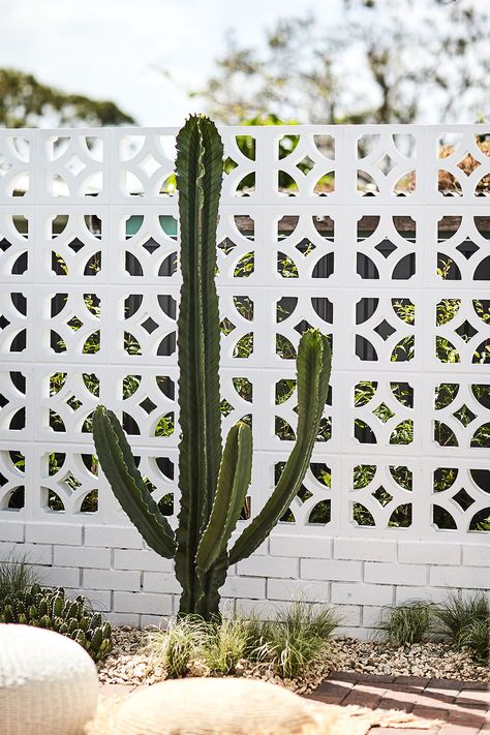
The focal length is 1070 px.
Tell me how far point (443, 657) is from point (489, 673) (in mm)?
230

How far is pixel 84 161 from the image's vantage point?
5383 millimetres

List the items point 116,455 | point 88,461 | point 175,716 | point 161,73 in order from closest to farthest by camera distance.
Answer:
point 175,716 < point 116,455 < point 88,461 < point 161,73

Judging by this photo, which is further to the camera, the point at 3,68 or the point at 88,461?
the point at 3,68

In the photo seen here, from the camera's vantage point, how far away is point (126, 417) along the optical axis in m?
5.75

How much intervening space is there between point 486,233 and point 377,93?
40.0ft

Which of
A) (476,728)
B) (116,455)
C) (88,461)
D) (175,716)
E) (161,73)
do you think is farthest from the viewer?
(161,73)

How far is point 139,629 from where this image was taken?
212 inches

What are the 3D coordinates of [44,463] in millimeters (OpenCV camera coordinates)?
(-1038, 499, 5562)

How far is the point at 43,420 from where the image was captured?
5.54 m

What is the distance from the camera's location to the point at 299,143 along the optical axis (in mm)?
5234

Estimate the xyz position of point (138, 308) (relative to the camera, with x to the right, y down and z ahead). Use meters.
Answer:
(-0.59, -0.32, 5.86)

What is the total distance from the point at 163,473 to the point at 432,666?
1768 millimetres

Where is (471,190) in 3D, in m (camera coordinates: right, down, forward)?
(1.08, -0.84, 5.10)

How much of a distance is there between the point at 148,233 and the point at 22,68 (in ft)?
63.1

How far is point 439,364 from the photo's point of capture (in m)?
5.14

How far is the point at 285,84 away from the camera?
58.7 feet

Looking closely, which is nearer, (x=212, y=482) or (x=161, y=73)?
(x=212, y=482)

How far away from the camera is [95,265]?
19.4ft

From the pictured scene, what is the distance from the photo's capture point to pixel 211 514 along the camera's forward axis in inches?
181

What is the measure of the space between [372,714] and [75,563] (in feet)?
6.43

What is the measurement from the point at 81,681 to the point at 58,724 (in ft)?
0.49
